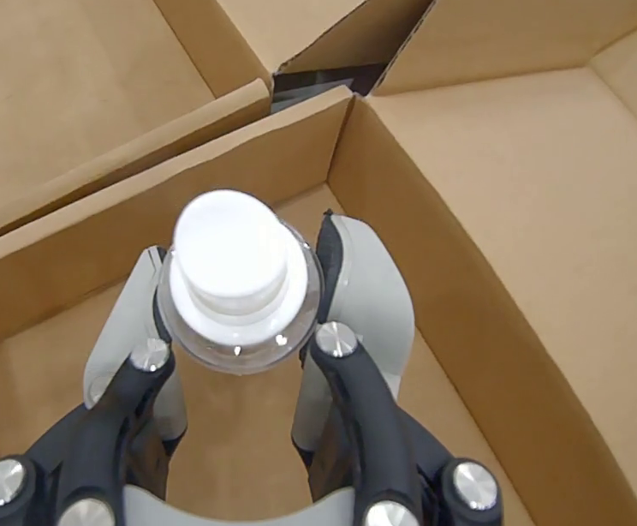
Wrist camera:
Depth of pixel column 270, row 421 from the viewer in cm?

approx. 18.7 cm

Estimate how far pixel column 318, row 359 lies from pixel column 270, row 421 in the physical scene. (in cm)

approx. 11.5 cm

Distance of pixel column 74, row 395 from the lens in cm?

approx. 17.8 cm

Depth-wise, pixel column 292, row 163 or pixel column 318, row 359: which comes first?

pixel column 318, row 359

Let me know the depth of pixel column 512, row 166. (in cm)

approx. 18.2 cm

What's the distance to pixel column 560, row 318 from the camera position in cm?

approx. 15.3 cm

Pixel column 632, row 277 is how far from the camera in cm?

approx. 18.4 cm

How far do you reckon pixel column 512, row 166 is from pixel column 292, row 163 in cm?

approx. 9.4 cm

